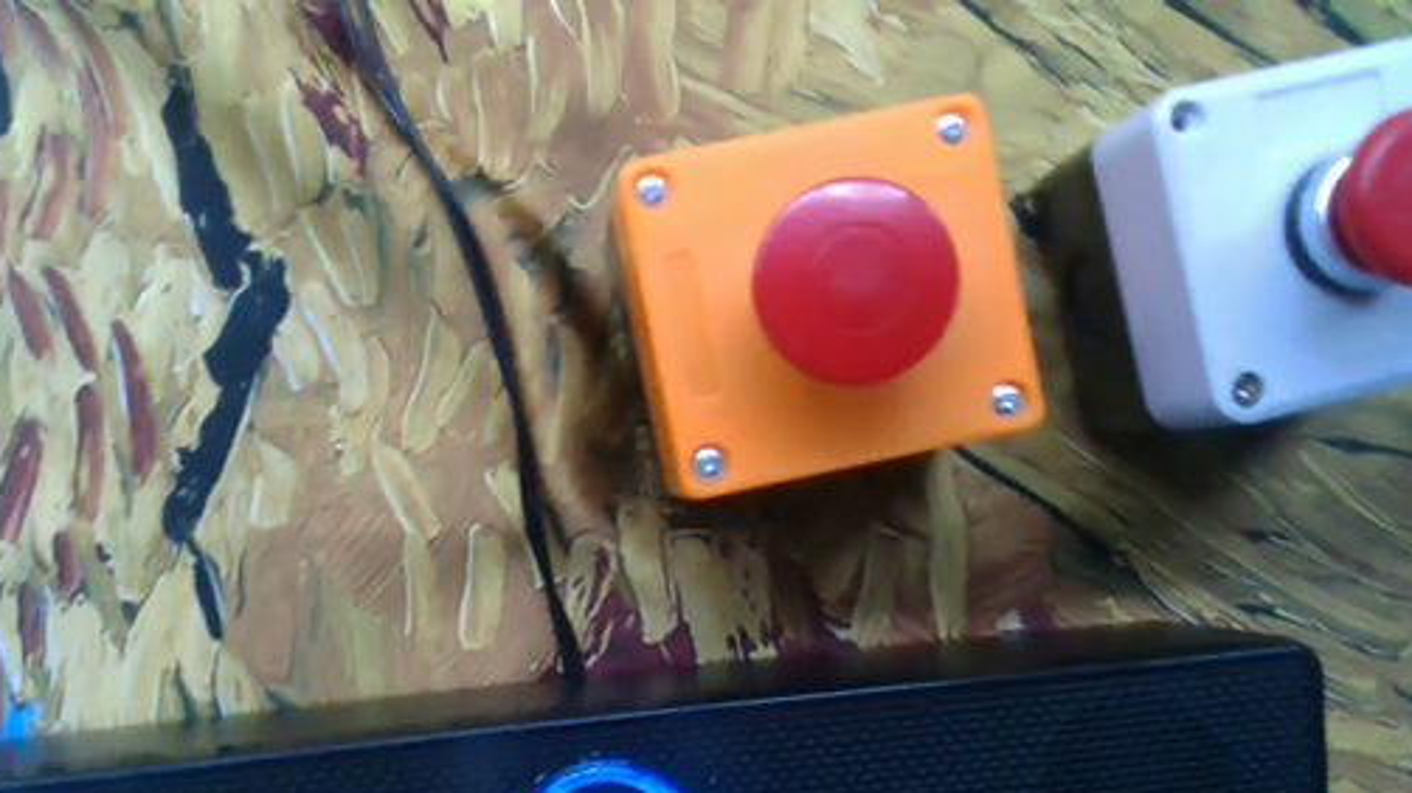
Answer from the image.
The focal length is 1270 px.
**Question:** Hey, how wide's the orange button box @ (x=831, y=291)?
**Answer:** 0.079m

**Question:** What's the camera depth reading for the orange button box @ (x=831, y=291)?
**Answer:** 0.235m

